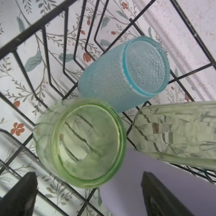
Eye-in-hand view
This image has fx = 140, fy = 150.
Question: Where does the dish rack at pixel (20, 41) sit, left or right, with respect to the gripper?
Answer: left

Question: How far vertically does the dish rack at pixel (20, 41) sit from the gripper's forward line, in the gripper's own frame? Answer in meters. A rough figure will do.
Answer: up 0.08

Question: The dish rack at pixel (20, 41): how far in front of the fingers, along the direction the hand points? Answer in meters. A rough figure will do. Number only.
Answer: 0.04

